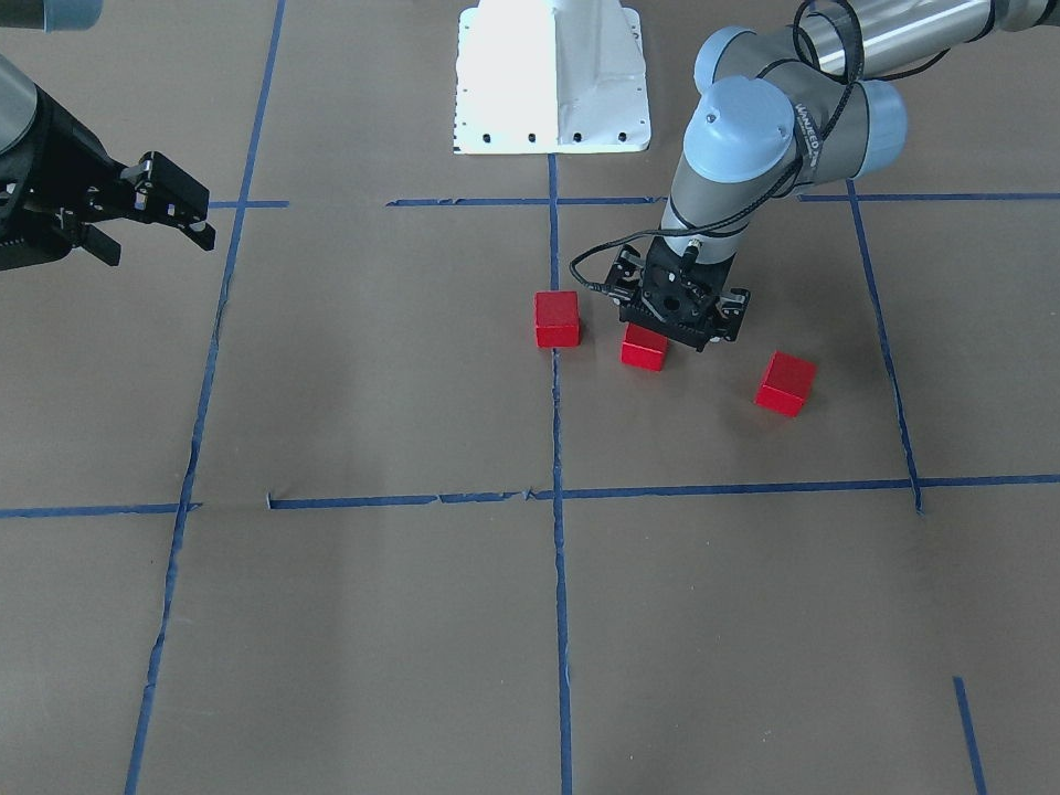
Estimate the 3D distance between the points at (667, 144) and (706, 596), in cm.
61.0
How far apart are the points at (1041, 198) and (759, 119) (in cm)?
66.7
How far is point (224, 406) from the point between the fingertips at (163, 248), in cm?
23.4
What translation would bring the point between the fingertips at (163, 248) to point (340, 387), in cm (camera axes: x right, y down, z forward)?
8.4, 11.7, 20.4
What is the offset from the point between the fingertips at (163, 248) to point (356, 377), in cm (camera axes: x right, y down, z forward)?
9.9, 10.6, 21.2
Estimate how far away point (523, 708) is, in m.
0.75
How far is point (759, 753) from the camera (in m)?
0.74
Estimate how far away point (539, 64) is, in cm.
97.1
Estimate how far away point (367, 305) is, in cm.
92.2
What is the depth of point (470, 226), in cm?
97.3
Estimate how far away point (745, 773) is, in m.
0.73
